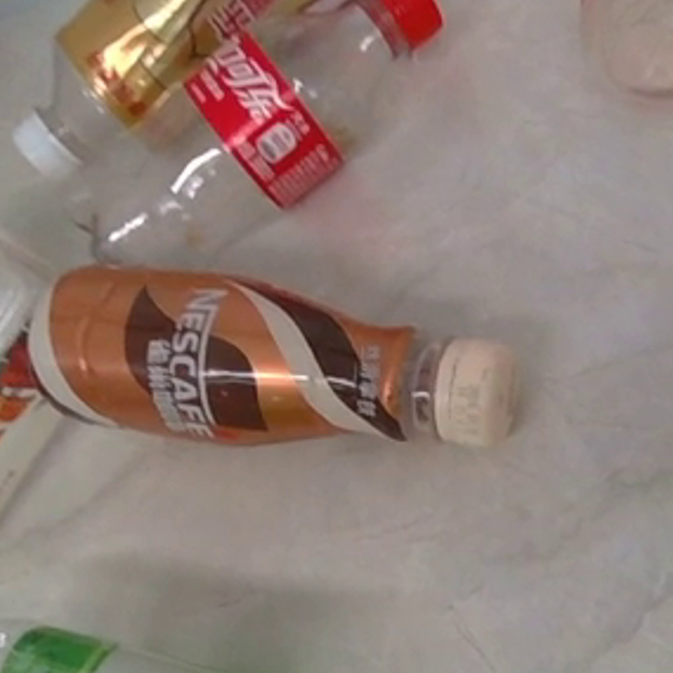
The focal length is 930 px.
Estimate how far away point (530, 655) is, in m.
0.263
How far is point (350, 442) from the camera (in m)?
0.320
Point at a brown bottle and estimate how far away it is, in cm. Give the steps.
Pixel: (234, 362)
Edges: (258, 445), (281, 291)
Apparent span = √((281 − 258)² + (445 − 291)²) = 156 px
Physical span ≈ 5.1 cm
Depth = focal length × physical span ÷ apparent span = 930 × 5.1 ÷ 156 = 30.4 cm
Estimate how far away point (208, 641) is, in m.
0.314
